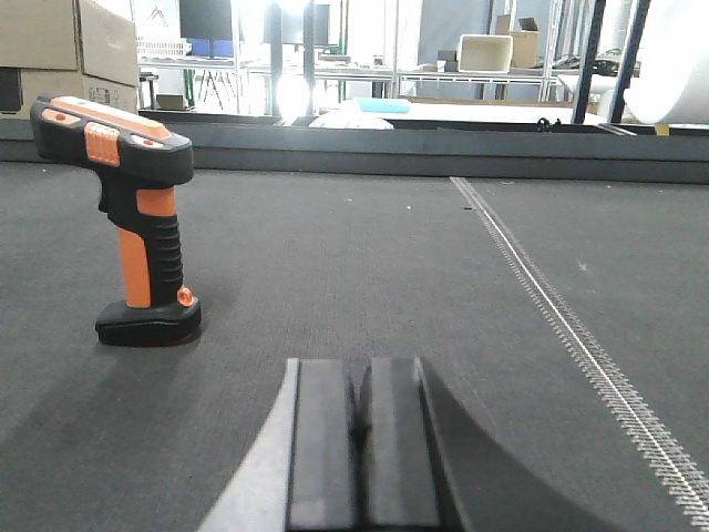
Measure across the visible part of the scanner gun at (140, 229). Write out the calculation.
True size ≈ 18.0 cm
Opposite edges: (100, 103), (177, 341)
Apparent size = √((177 - 100)² + (341 - 103)²) = 250 px
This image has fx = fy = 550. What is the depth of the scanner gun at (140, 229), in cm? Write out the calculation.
Depth = focal length × true size / apparent size = 550 × 18.0 / 250 = 39.6 cm
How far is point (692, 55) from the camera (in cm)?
132.7
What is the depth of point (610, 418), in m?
0.358
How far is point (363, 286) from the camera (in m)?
0.540
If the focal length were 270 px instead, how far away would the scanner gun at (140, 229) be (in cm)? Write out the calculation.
Depth = focal length × true size / apparent size = 270 × 18.0 / 250 = 19.4 cm
